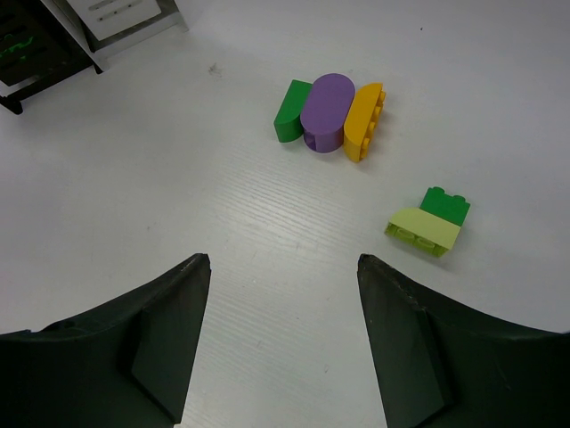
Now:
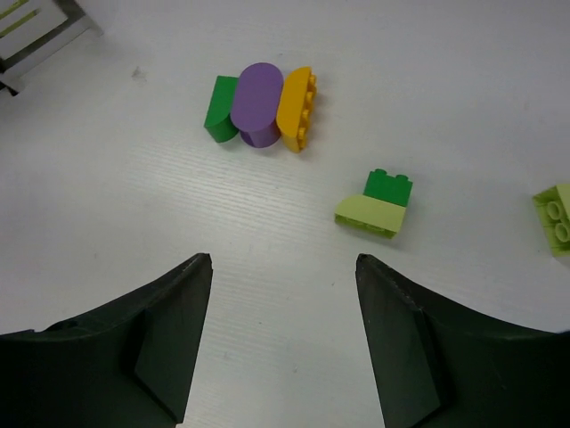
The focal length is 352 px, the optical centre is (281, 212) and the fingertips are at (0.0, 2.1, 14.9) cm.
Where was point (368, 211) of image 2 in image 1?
[421, 224]
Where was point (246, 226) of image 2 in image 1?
[296, 224]
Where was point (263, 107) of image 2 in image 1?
[332, 113]
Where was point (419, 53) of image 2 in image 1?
[487, 88]
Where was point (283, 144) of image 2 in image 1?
[344, 152]
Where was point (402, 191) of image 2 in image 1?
[458, 210]
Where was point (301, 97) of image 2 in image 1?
[370, 110]
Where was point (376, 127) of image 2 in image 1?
[437, 149]
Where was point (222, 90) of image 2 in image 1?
[295, 93]
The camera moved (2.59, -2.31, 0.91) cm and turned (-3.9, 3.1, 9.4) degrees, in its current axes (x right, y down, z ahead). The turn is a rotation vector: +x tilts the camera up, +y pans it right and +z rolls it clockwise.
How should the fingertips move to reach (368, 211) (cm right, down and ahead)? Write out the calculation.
In image 1: (421, 224)
Lens distortion: small
With the camera's turn undone = (421, 224) rotated by (3.9, -3.1, -9.4) degrees = (398, 179)
Shift in y = 179 − 211 = -32 px
Pixels from centre = 179 − 212 = -33 px
Depth = (focal length × move down − pixels from centre × move ahead) ÷ shift = (352 × (-2.31) − (-33) × 0.91) ÷ (-32) = (-813.12 − (-30.03)) ÷ (-32) = -783.09 ÷ (-32) = 24.5 cm
Right of the camera = (x − centre x) × depth ÷ focal length = (368 − 281) × 24.5 ÷ 352 = 6.1 cm
Down from the camera = (y − centre y) × depth ÷ focal length = (211 − 212) × 24.5 ÷ 352 = -0.1 cm
From the fingertips = (right, down, depth) − fingertips = (6.1, -0.1, 24.5) − (0.0, 2.1, 14.9) = (6.1, -2.2, 9.6) cm
Is that point where the fingertips would close? no
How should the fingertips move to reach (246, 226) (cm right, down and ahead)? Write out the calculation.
In image 1: (296, 224)
Lens distortion: small
With the camera's turn undone = (296, 224) rotated by (3.9, -3.1, -9.4) degrees = (277, 199)
Shift in x = 277 − 246 = 31 px
Pixels from centre = 277 − 281 = -4 px
Depth = (focal length × move right − pixels from centre × move ahead) ÷ shift = (352 × 2.59 − (-4) × 0.91) ÷ 31 = (911.68 − (-3.64)) ÷ 31 = 915.32 ÷ 31 = 29.5 cm
Right of the camera = (x − centre x) × depth ÷ focal length = (246 − 281) × 29.5 ÷ 352 = -2.9 cm
Down from the camera = (y − centre y) × depth ÷ focal length = (226 − 212) × 29.5 ÷ 352 = 1.2 cm
From the fingertips = (right, down, depth) − fingertips = (-2.9, 1.2, 29.5) − (0.0, 2.1, 14.9) = (-2.9, -0.9, 14.6) cm
Is that point where the fingertips would close? no
